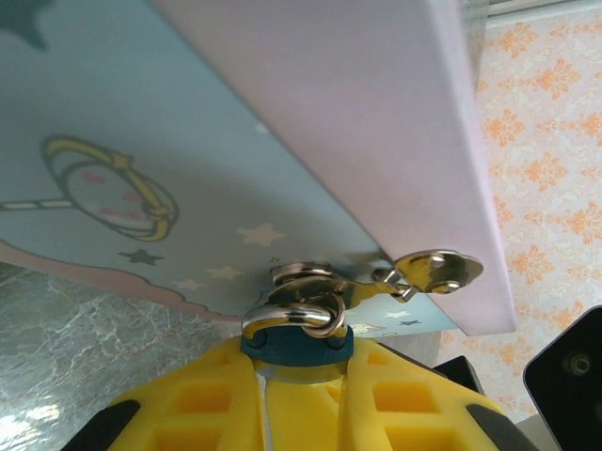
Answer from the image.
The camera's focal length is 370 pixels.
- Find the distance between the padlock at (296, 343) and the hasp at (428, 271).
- 3.1 cm
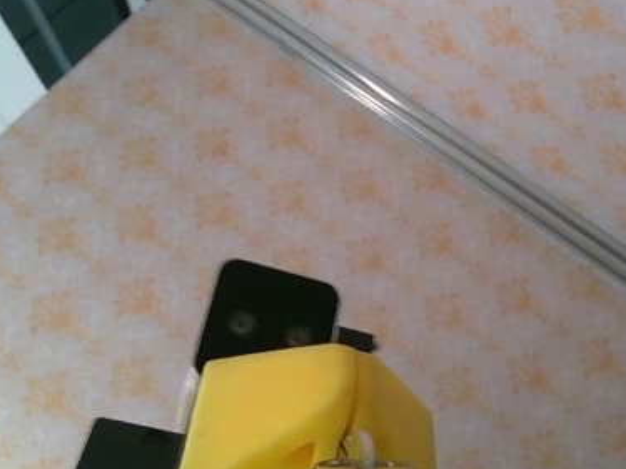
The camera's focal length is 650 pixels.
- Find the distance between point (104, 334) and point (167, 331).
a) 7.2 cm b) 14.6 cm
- a)
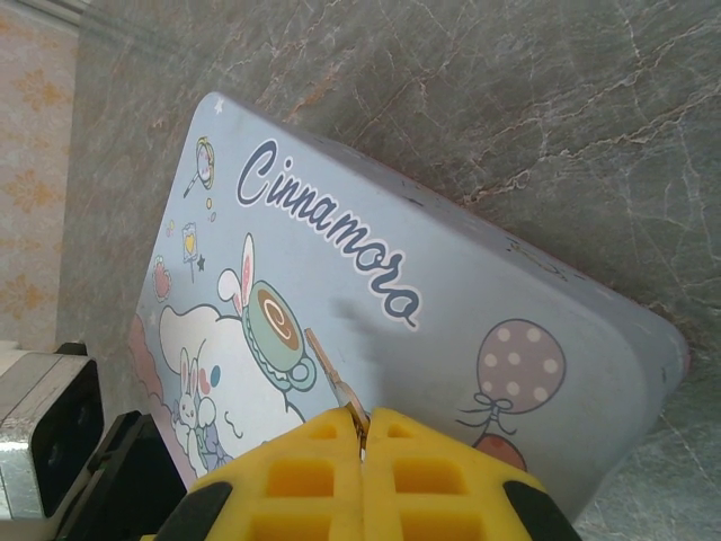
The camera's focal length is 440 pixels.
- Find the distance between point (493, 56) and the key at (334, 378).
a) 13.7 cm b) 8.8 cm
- a)
